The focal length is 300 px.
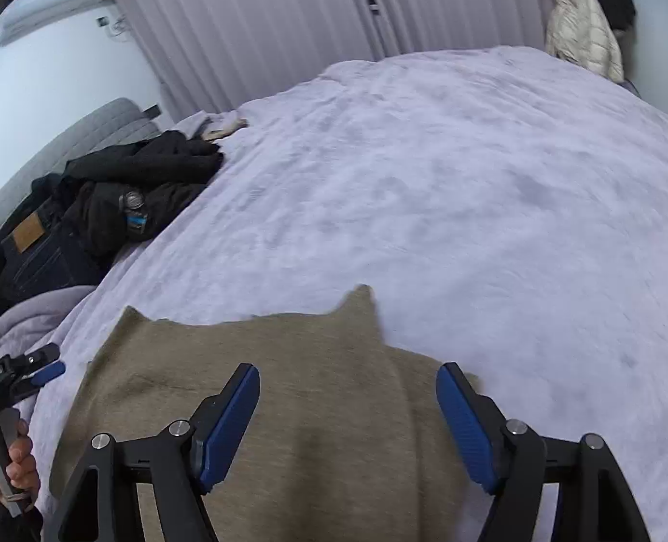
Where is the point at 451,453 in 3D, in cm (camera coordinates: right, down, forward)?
(6.1, 9.4, 12.4)

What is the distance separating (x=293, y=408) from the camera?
17.8 centimetres

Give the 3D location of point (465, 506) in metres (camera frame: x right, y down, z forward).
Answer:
(0.066, 0.118, 0.103)

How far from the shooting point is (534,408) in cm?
12.6

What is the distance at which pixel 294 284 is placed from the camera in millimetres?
269

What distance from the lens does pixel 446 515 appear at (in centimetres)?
10.2

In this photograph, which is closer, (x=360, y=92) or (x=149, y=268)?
(x=149, y=268)

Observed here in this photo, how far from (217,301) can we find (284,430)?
0.169m

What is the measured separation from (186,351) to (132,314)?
141 millimetres

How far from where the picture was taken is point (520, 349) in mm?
152

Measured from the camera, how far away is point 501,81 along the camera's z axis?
1.479ft

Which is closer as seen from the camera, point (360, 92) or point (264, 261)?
point (264, 261)

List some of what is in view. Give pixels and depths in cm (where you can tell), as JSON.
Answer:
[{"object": "bed", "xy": [499, 203], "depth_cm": 23.5}, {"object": "cream jacket", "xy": [581, 30]}]

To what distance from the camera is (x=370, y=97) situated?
1.964 feet

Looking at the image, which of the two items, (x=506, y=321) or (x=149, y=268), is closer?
(x=506, y=321)

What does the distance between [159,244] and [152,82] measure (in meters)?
1.885

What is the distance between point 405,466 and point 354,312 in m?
0.113

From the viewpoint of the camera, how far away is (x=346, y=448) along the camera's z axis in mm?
147
